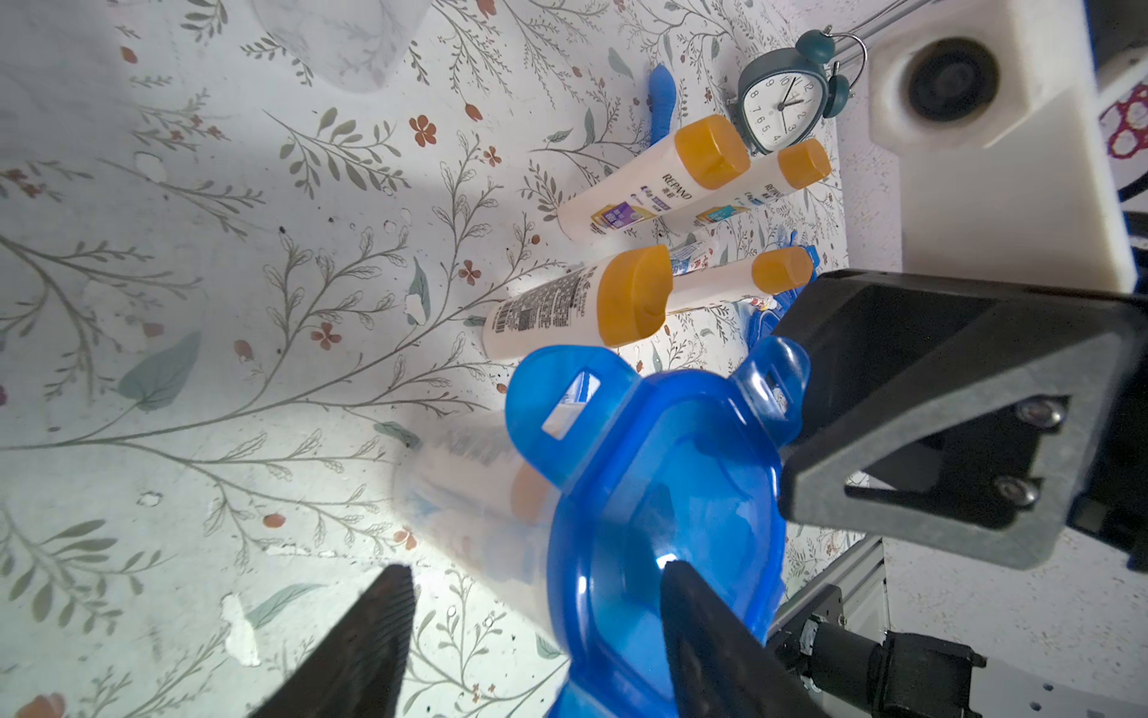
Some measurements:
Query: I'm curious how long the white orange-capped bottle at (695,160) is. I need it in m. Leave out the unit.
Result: 0.12
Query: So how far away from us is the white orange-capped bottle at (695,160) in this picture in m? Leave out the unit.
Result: 0.21
